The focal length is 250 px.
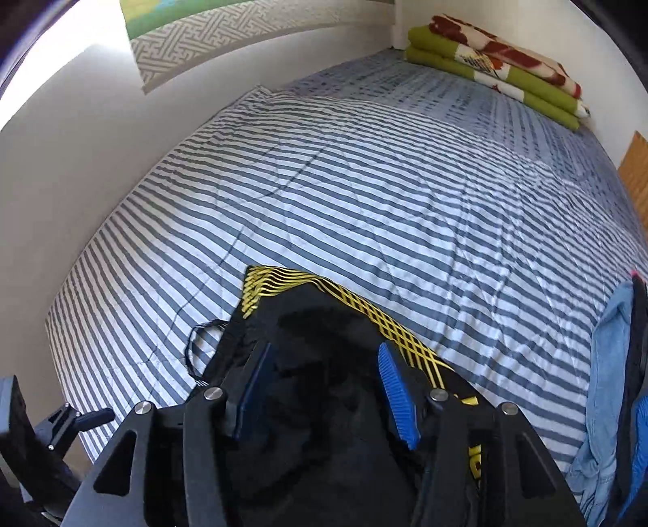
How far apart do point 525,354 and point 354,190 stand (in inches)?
12.14

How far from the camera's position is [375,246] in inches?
11.28

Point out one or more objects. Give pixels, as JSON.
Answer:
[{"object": "wall", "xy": [60, 182]}, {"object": "pants", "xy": [324, 405]}]

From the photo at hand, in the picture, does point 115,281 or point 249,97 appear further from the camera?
point 249,97

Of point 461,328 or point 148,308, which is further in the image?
point 148,308

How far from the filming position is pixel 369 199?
324mm

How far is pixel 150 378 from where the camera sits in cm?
23.3

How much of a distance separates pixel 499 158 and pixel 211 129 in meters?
0.66

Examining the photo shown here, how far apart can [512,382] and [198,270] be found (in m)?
0.40

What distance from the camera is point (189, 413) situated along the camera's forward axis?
0.06 metres

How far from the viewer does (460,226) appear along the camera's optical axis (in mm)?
289

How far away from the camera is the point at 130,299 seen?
0.945 feet

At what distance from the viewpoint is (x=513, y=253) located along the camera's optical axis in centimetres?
26.0

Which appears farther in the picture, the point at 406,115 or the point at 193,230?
the point at 406,115

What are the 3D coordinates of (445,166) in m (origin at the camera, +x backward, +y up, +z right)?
(-0.350, 0.190, 0.201)

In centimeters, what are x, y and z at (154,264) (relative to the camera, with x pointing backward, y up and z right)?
(-31.2, 2.3, -25.8)

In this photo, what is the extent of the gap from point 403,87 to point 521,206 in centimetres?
54.1

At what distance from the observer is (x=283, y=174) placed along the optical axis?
367 millimetres
